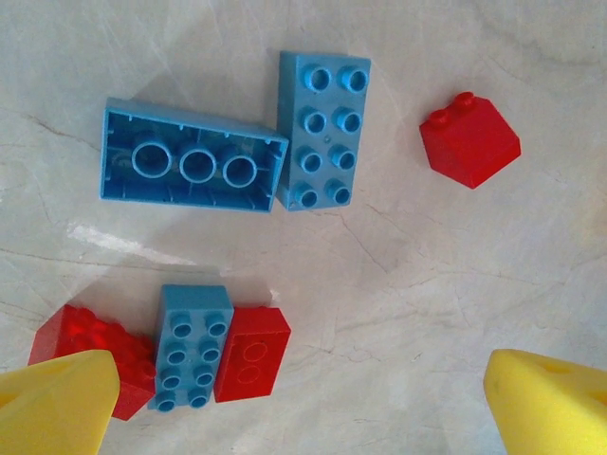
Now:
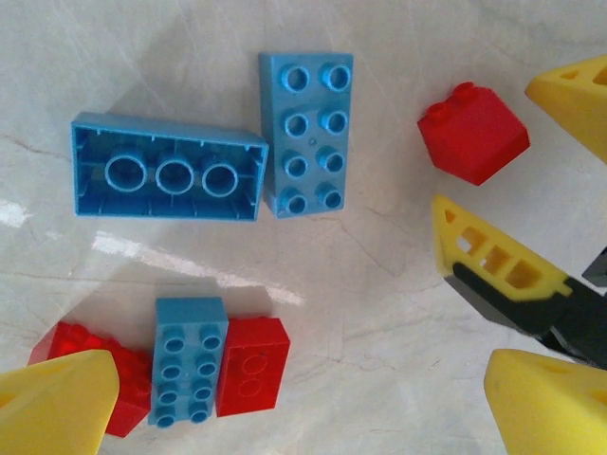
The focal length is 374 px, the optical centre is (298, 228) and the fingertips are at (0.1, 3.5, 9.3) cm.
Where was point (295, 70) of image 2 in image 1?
[318, 71]
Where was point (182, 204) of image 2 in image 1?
[200, 193]
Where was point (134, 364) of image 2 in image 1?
[138, 349]
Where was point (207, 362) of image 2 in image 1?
[211, 348]
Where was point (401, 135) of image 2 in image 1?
[404, 137]
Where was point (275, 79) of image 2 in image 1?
[298, 77]
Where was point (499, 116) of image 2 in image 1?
[496, 125]
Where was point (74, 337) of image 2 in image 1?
[80, 320]
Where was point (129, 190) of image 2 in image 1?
[153, 176]
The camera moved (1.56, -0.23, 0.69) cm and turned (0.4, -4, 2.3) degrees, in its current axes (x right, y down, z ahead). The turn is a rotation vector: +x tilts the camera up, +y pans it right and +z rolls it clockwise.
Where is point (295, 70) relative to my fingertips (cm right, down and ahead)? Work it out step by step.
Match in image 1: (318, 71)
Lens distortion: small
Without the rotation = (318, 71) rotated by (-0.4, 4, -2.3) degrees = (338, 72)
Disparity in x = 338 - 295 = 43 px
Pixels from centre = 338 - 298 = 40 px
Depth = (focal length × move right - pixels from centre × move ahead) / disparity = (374 × 1.56 - 40 × 0.69) / 43 = (583.44 - 27.6) / 43 = 555.84 / 43 = 12.9 cm
Right of the camera = (x - centre x) × depth / focal length = (295 - 298) × 12.9 / 374 = -0.1 cm
Down from the camera = (y - centre y) × depth / focal length = (70 - 228) × 12.9 / 374 = -5.4 cm
From the fingertips = (right, down, depth) - fingertips = (-0.1, -5.4, 12.9) - (0.1, 3.5, 9.3) = (-0.2, -8.9, 3.6) cm
Between the fingers? no
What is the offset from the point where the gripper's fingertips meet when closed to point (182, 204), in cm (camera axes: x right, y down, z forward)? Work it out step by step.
Match in image 1: (200, 193)
Lens distortion: small
Without the rotation = (200, 193) rotated by (-0.4, 4, -2.3) degrees = (226, 200)
Disparity in x = 226 - 182 = 44 px
Pixels from centre = 226 - 298 = -72 px
Depth = (focal length × move right - pixels from centre × move ahead) / disparity = (374 × 1.56 - (-72) × 0.69) / 44 = (583.44 - (-49.68)) / 44 = 633.12 / 44 = 14.4 cm
Right of the camera = (x - centre x) × depth / focal length = (182 - 298) × 14.4 / 374 = -4.5 cm
Down from the camera = (y - centre y) × depth / focal length = (204 - 228) × 14.4 / 374 = -0.9 cm
From the fingertips = (right, down, depth) - fingertips = (-4.5, -0.9, 14.4) - (0.1, 3.5, 9.3) = (-4.6, -4.4, 5.1) cm
Between the fingers? no
